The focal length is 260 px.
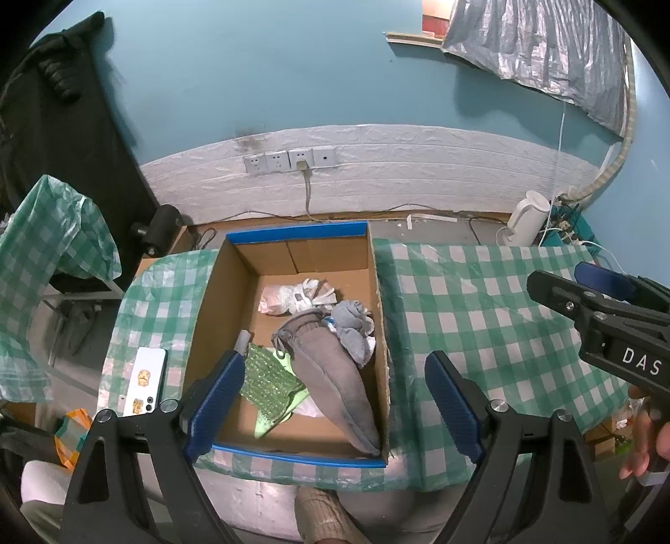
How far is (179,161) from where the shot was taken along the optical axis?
0.79 m

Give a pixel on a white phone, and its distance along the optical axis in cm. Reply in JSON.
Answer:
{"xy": [145, 381], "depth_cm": 34.1}

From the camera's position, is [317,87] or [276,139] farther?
[276,139]

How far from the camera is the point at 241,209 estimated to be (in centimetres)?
101.1

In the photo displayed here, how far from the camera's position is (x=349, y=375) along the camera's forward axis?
0.826ft

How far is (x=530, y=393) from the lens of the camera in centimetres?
29.1

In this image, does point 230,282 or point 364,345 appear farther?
point 230,282

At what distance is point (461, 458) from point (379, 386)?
0.16 metres

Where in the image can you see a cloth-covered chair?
[46, 251]

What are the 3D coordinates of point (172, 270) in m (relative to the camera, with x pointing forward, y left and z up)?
(0.472, 0.343, 0.024)

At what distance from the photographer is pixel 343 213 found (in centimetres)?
103.1

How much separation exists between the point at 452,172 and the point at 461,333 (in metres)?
0.72

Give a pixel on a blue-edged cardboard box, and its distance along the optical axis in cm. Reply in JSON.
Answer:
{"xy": [235, 293], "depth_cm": 39.5}

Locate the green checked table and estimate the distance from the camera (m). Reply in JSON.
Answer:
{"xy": [473, 310], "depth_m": 0.387}

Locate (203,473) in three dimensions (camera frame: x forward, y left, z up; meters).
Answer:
(0.584, 0.421, -0.621)

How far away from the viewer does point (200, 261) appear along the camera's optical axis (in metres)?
0.48

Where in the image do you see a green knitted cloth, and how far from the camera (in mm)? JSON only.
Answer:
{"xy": [268, 377], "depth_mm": 325}

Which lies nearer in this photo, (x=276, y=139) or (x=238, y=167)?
(x=276, y=139)

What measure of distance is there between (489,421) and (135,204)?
1.20m

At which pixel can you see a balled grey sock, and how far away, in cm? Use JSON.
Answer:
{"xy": [354, 320], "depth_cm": 29.0}

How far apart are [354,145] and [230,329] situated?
71.1 cm

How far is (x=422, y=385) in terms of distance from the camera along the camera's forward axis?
0.31m

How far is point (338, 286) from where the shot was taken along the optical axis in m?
0.43
